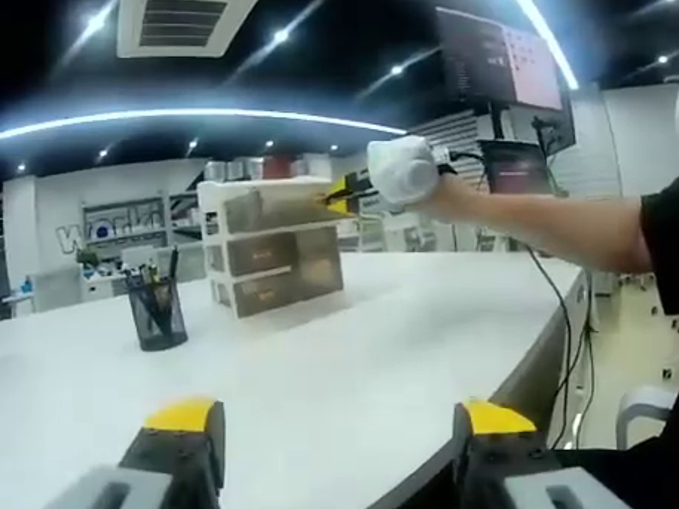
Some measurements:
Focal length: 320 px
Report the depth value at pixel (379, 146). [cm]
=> Around 34.4cm.
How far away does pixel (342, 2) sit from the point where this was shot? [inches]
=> 84.0in.
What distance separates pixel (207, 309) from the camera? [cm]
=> Approximately 61.9cm.
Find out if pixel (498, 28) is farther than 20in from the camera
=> Yes.
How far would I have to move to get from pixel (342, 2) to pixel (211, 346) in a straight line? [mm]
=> Around 2960mm, point to point.
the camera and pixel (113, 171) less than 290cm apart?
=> No.
